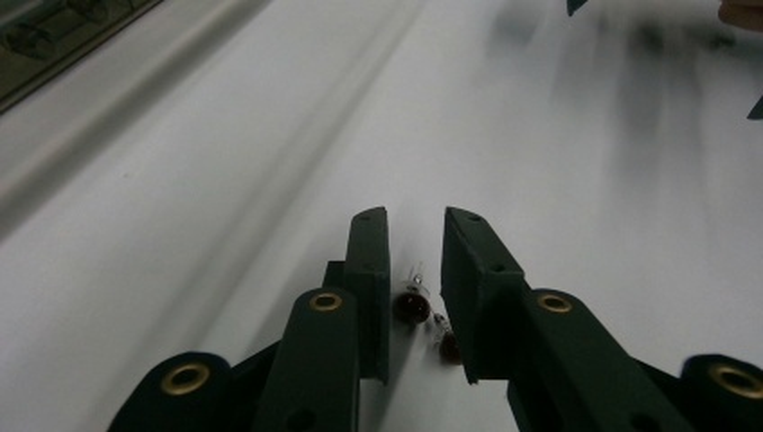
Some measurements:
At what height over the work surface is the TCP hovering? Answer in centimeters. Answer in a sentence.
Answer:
I'd estimate 2.0 cm.
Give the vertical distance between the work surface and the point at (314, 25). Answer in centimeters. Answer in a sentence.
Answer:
Its height is 0.0 cm.
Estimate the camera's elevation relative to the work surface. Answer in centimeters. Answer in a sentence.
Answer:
The camera is at 11.8 cm.
